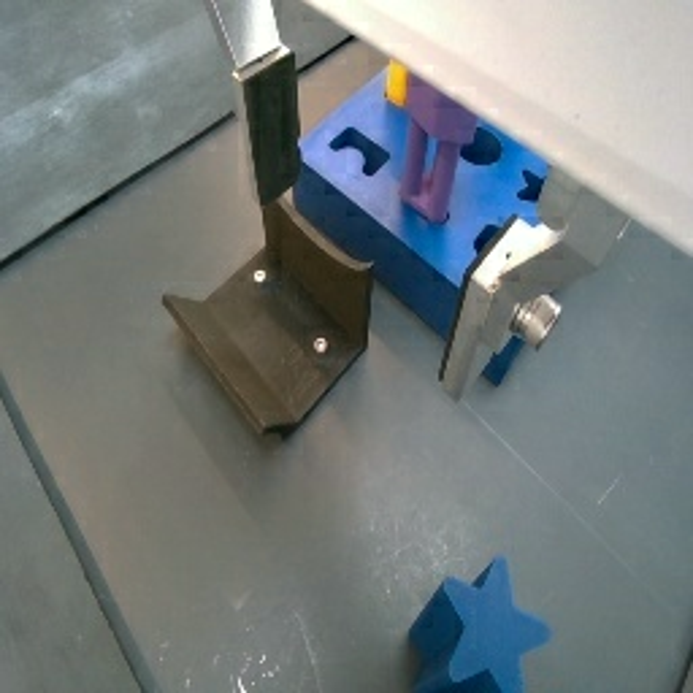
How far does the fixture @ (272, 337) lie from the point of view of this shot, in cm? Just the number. 34.0
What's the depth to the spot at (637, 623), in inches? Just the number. 10.2
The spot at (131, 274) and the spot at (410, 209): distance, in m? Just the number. 0.249
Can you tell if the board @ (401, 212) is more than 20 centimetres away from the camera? Yes.
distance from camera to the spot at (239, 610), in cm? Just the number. 26.1
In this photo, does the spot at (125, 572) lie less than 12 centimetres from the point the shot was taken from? No.
